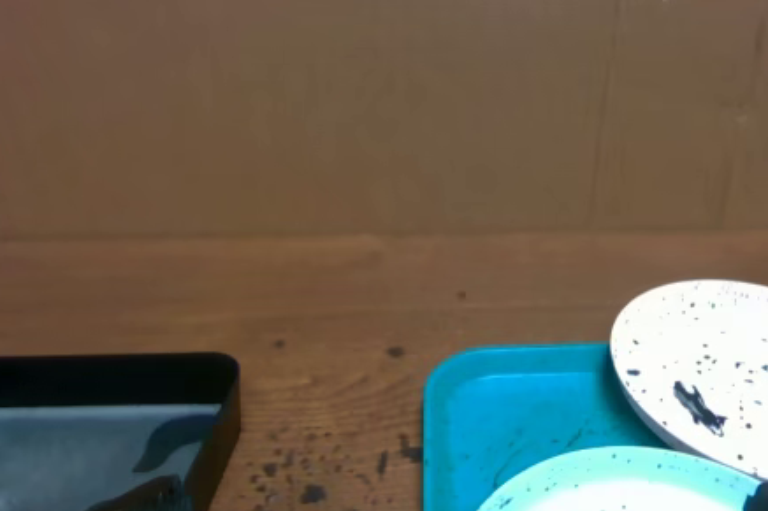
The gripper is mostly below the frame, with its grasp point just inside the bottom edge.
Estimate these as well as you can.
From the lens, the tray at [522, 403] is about 36.7 centimetres away.
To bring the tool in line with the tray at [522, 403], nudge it right.
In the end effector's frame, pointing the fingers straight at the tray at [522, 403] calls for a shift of 3.6 centimetres to the right and 14.5 centimetres down.
